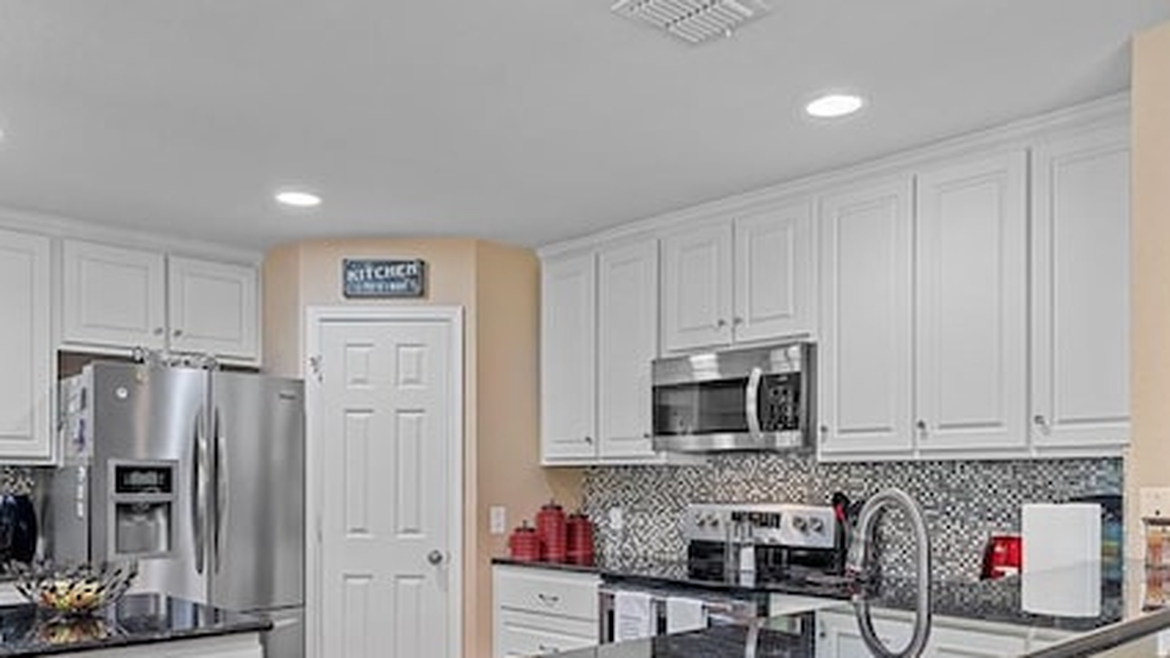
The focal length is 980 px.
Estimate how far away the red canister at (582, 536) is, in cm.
494.5
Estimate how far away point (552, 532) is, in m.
4.863
